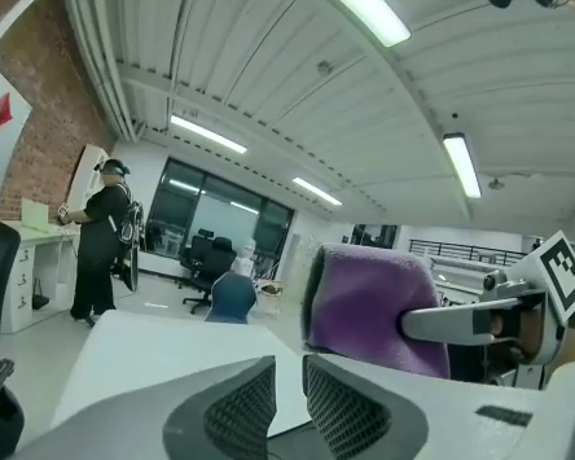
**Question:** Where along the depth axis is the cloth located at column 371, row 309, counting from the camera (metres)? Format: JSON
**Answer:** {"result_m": 0.15}

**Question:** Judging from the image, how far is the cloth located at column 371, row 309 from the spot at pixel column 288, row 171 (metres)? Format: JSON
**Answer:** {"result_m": 4.37}

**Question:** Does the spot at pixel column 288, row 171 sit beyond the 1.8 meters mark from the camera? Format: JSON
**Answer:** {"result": true}

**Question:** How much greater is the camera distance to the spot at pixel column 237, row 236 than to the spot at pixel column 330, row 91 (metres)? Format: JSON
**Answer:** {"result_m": 2.97}

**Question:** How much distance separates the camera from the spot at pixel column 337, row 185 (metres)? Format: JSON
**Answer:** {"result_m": 3.83}

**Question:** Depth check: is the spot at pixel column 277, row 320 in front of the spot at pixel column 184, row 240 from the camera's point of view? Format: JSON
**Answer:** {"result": true}

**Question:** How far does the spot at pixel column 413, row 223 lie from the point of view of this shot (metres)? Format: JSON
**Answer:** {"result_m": 4.36}

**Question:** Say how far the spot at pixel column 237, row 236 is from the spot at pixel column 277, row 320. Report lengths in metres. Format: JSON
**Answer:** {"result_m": 2.44}

